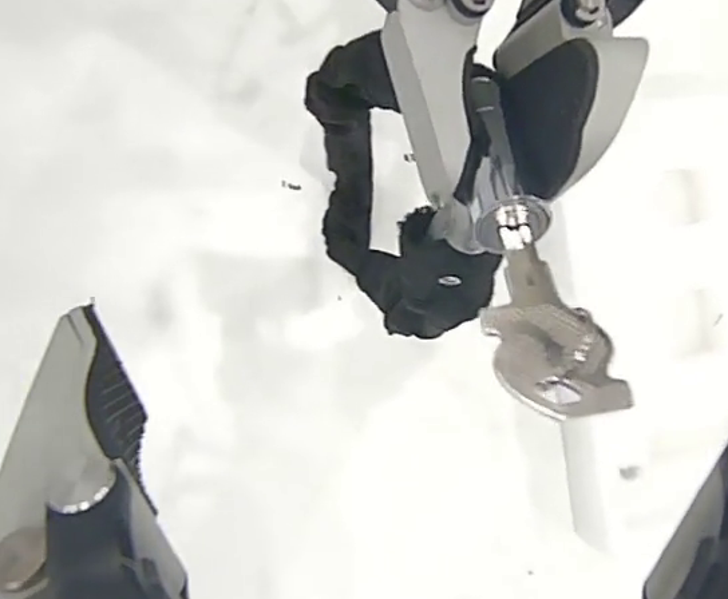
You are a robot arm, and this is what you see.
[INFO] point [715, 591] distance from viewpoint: 6.6 cm
